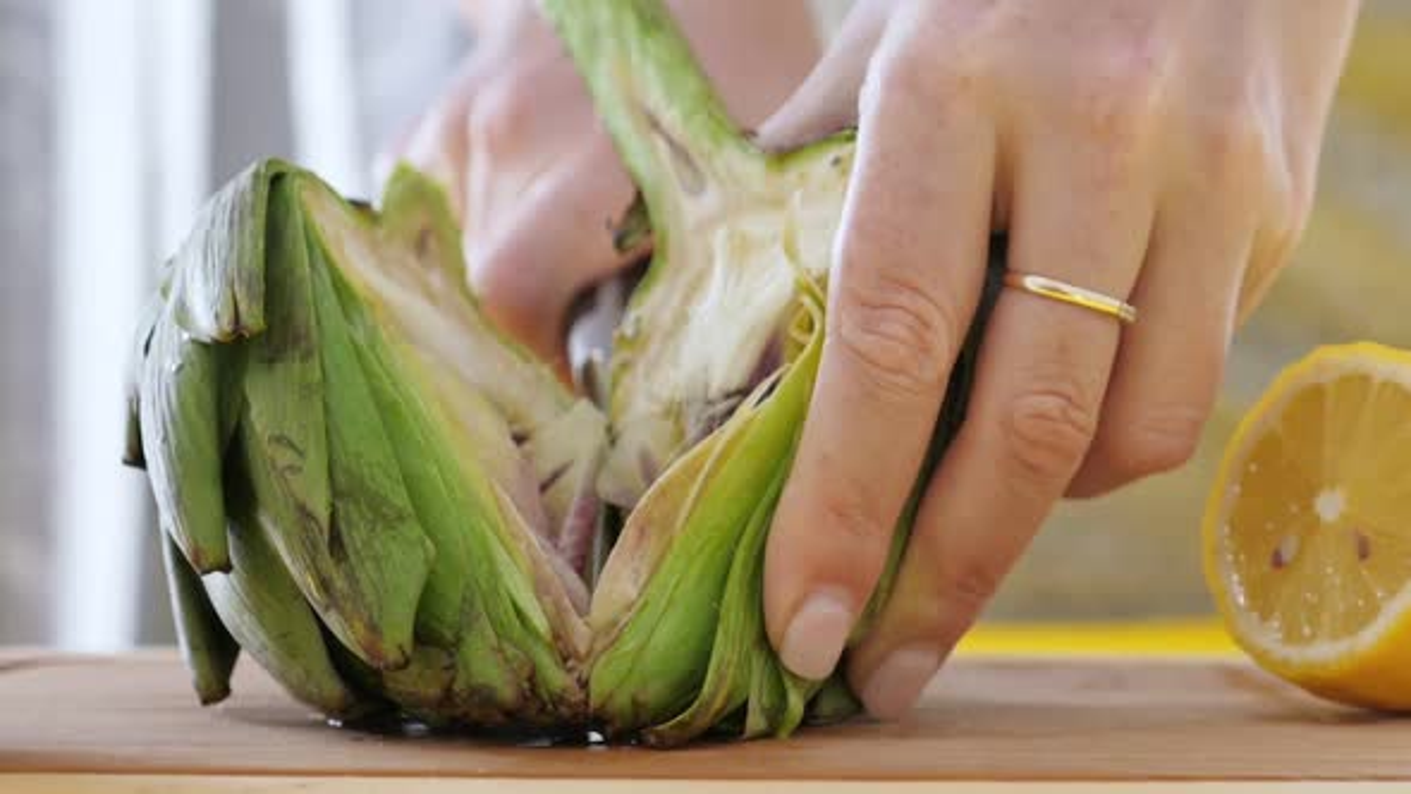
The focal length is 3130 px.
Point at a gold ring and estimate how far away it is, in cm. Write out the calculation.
Pixel: (1072, 295)
Endpoints: (1005, 276), (1134, 314)
Span in pixels = √((1134 - 1005)² + (314 - 276)²) = 134 px
Real span ≈ 1.9 cm
Distance from the camera = focal length · real span / span in pixels = 3130 · 1.9 / 134 = 44.4 cm
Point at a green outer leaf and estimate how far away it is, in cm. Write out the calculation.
Pixel: (465, 558)
Endpoints: (336, 271), (527, 716)
Span in pixels = √((527 - 336)² + (716 - 271)²) = 484 px
Real span ≈ 6.7 cm
Distance from the camera = focal length · real span / span in pixels = 3130 · 6.7 / 484 = 43.3 cm
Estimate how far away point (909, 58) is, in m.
0.441
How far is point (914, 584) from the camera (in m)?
0.459
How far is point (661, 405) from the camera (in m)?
0.480
